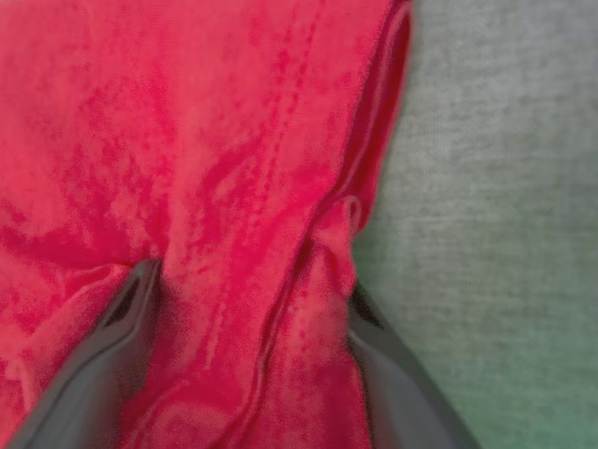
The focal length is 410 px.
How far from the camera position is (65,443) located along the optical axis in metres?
0.056

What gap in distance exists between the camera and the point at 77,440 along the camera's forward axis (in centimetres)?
5.8

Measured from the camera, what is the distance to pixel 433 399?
0.071 meters

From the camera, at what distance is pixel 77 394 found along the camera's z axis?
6.3cm

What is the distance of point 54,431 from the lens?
0.187 feet

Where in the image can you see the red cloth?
(35, 161)

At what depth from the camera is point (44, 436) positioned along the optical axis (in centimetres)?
5.6
